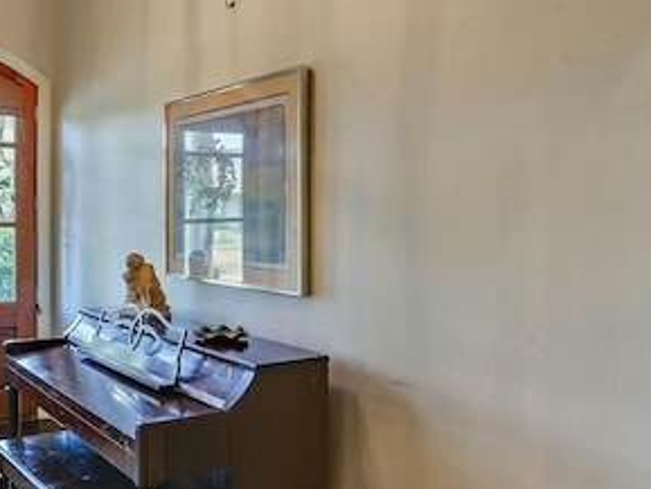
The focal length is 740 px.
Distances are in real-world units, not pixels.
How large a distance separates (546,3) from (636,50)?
0.27 metres

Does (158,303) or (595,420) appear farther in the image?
(158,303)

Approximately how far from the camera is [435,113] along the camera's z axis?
2135 mm

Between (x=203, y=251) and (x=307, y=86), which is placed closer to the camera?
(x=307, y=86)

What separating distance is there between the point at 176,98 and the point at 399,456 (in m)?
1.89

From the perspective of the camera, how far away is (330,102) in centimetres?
248

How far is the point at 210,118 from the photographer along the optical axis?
3.04 m

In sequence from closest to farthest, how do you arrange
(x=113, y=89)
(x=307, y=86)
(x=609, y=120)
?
(x=609, y=120) < (x=307, y=86) < (x=113, y=89)

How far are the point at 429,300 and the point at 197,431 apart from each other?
77cm

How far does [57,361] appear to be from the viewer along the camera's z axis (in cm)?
295

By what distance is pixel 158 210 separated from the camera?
350cm

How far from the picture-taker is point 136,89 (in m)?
3.71

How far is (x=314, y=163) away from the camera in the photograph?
100 inches

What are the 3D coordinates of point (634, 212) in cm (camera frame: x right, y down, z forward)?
(66, -7, 172)

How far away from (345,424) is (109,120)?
2378mm

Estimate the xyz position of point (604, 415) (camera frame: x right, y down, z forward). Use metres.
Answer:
(0.61, 0.38, 1.78)

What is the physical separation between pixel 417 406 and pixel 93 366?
1.35 metres

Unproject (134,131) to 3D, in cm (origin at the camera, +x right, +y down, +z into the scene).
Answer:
(-100, -59, 374)

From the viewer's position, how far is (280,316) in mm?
2716

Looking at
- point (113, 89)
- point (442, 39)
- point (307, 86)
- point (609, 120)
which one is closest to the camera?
point (609, 120)

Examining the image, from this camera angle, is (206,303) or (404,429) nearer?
(404,429)

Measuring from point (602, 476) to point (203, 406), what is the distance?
3.61 feet

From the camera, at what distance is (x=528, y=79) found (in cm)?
191
